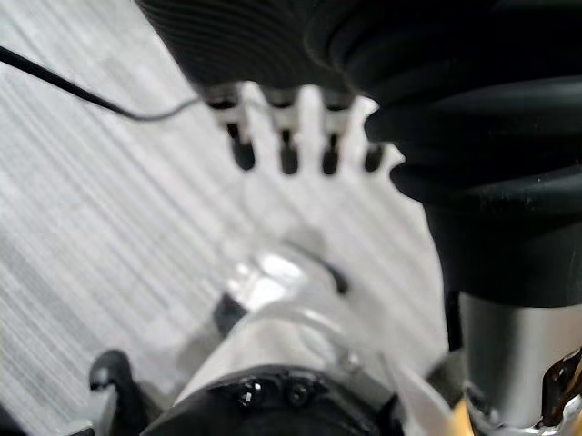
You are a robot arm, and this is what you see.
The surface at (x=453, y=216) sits 2.5 in from the camera.
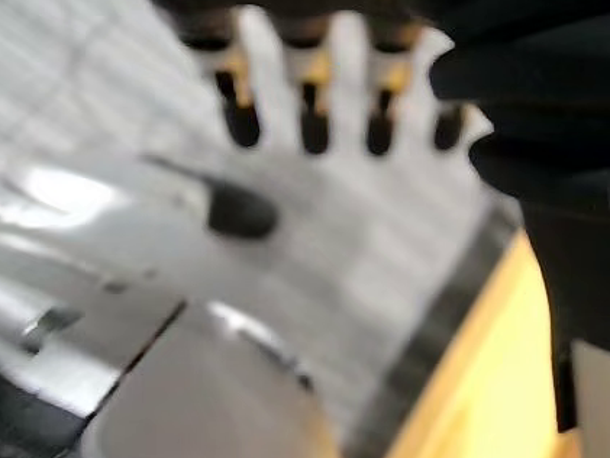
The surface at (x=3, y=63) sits 19.0 in from the camera.
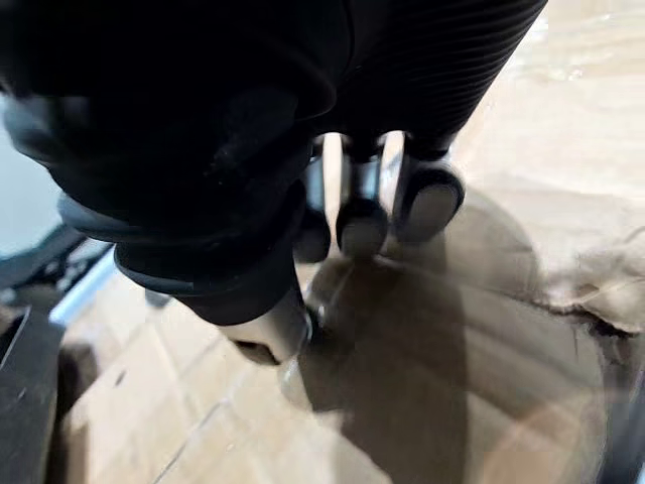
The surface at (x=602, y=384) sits 3.9 in from the camera.
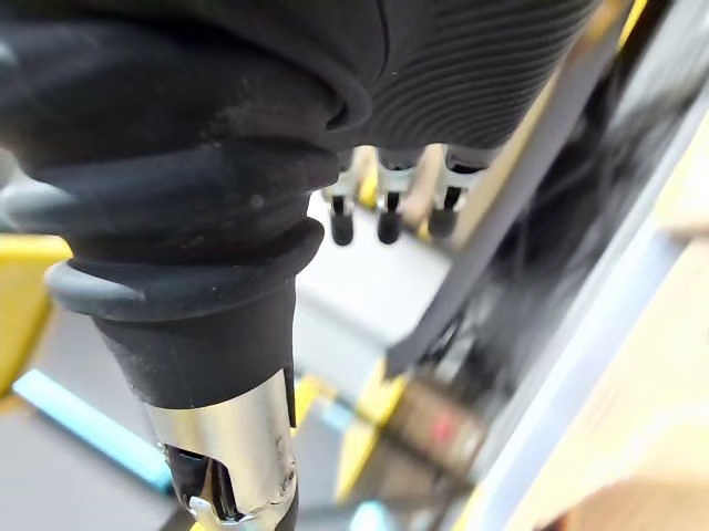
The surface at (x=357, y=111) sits 2.5 in from the camera.
